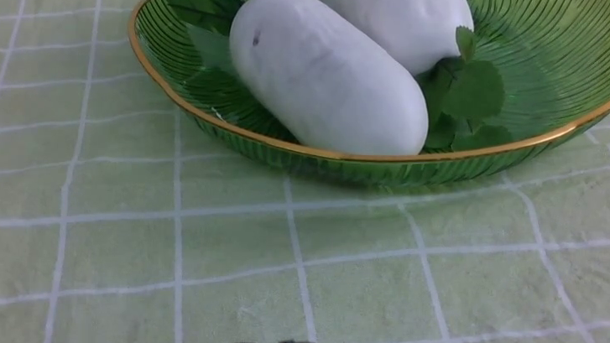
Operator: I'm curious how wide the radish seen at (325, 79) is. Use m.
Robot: 0.053
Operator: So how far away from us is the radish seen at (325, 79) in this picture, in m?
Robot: 0.317
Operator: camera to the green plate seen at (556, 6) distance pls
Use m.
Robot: 0.410
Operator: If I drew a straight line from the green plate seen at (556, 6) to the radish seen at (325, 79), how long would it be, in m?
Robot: 0.172
